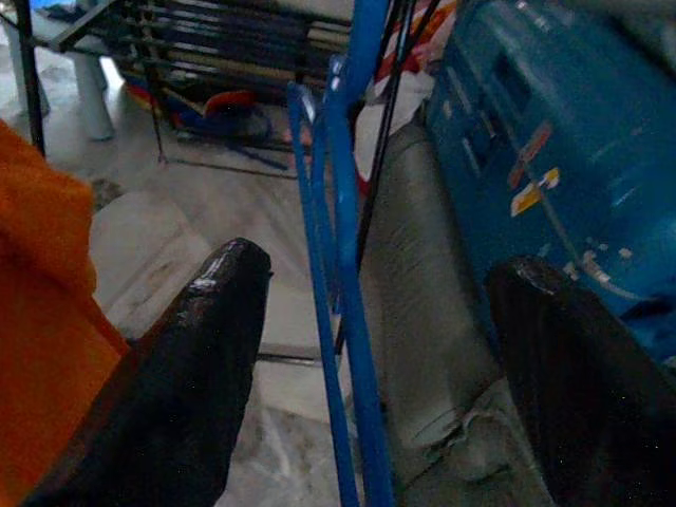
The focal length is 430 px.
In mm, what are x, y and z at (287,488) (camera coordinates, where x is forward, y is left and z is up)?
(675, 80, -382)

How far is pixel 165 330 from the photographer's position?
0.066m

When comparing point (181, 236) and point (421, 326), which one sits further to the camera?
point (181, 236)

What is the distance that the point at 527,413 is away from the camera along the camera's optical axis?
3.18 inches

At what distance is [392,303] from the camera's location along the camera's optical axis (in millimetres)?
575

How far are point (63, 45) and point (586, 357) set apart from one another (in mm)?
796

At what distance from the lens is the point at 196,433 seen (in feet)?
0.203

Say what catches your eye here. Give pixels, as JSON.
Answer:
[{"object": "bare blue hanger", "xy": [344, 265]}]

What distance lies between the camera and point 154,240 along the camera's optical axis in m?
0.969

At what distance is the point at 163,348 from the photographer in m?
0.062

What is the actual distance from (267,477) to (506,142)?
607 mm

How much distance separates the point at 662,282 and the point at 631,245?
0.095 ft

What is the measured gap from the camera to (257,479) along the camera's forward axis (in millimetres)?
678

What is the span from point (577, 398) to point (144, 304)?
35.99 inches

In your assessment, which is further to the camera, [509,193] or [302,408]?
[302,408]

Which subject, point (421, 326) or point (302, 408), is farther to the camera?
point (302, 408)

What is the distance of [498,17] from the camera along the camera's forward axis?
0.501 metres

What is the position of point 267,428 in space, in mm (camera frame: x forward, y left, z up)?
(734, 121, -311)
